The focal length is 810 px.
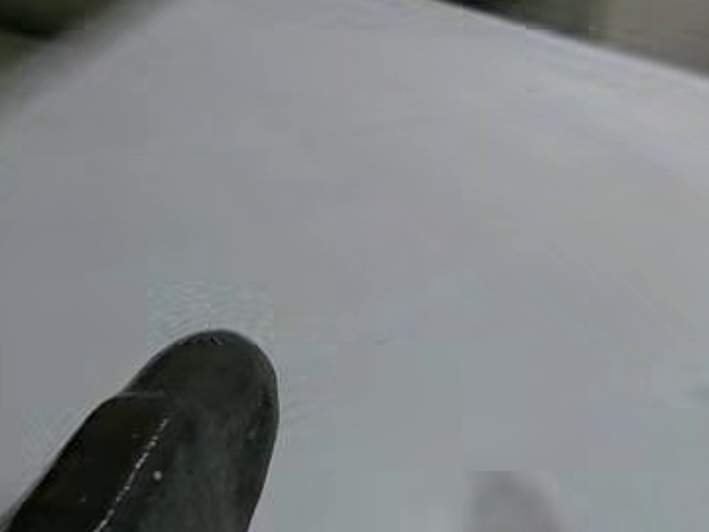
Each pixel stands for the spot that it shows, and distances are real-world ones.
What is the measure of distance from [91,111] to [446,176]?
0.140 m

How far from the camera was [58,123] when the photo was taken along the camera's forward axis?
0.975 ft

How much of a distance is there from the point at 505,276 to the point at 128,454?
0.697 feet

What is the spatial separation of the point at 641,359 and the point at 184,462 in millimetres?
200

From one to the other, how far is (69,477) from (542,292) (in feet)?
0.712

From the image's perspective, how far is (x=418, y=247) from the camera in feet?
0.903

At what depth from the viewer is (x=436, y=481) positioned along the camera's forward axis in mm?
172

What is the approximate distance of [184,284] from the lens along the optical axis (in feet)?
0.727

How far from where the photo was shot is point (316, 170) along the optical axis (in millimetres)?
315

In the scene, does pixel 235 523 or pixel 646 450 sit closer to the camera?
pixel 235 523

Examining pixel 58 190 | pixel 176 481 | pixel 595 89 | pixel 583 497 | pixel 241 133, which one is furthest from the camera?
pixel 595 89

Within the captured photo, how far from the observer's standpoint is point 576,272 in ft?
0.947

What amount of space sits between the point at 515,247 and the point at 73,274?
0.154 meters

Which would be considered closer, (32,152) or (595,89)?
(32,152)

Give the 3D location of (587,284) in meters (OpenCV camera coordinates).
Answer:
(0.085, 0.007, 0.283)

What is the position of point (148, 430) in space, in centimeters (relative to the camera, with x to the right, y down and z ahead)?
(-1.8, 1.5, 7.4)

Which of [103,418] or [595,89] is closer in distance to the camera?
[103,418]

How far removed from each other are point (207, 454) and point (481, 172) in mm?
298

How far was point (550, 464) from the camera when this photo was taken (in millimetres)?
185

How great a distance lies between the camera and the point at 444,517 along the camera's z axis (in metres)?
0.163

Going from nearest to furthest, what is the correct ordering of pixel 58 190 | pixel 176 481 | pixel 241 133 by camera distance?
pixel 176 481 < pixel 58 190 < pixel 241 133

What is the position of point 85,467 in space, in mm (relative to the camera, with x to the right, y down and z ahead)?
(-22, 17, 70)

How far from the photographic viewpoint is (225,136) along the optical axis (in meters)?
0.324
